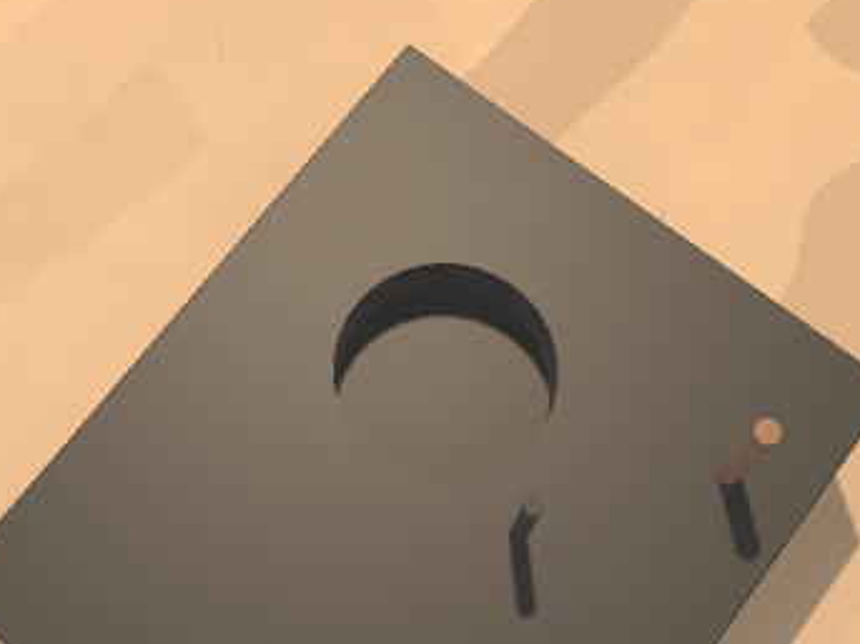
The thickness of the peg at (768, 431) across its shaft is 0.005 m.
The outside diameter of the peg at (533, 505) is 0.004 m.
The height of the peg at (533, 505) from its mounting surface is 0.035 m.
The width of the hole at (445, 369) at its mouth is 0.051 m.
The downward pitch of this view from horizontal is 73 deg.
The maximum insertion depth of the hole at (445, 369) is 0.019 m.
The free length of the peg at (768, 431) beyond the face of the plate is 0.039 m.
